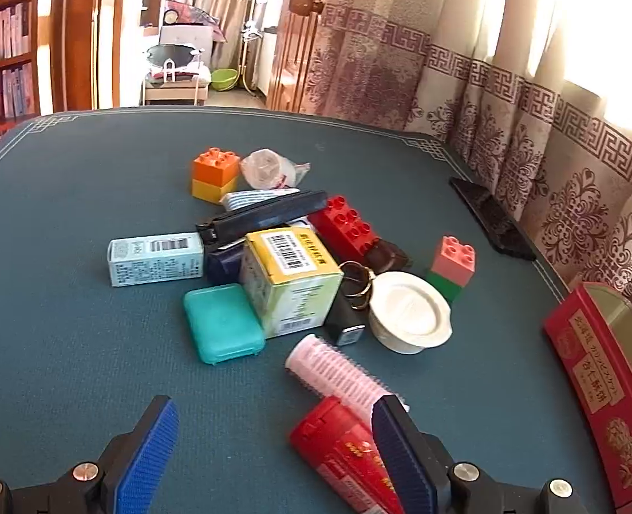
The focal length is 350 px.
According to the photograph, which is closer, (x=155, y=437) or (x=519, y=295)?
(x=155, y=437)

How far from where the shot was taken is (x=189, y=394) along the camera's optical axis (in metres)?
0.172

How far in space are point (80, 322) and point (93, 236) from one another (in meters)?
0.093

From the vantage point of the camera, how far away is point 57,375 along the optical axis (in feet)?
0.505

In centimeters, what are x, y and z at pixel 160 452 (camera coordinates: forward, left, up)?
(8.4, 4.5, -5.6)

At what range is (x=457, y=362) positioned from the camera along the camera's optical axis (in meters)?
0.239

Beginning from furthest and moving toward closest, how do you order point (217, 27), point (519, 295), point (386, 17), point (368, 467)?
point (217, 27) → point (386, 17) → point (519, 295) → point (368, 467)

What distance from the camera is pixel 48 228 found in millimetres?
243

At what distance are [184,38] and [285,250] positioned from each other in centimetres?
473.1

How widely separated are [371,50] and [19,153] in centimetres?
57.1

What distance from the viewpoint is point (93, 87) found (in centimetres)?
109.6

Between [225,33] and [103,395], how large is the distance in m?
4.999

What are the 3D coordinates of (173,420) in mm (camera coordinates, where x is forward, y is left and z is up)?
(101, 47, -54)

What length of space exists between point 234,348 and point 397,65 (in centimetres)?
60.3

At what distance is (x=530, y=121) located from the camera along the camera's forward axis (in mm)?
418

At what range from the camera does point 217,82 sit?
3.797 metres

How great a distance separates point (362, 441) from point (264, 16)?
488.0cm

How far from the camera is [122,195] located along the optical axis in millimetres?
298

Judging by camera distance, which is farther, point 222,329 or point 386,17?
point 386,17

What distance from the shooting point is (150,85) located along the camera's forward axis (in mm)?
2695

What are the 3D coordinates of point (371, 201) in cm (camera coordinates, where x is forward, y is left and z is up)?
(38.8, -6.2, 6.2)

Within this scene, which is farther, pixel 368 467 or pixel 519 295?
pixel 519 295

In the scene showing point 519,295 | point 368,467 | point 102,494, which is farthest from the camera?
point 519,295
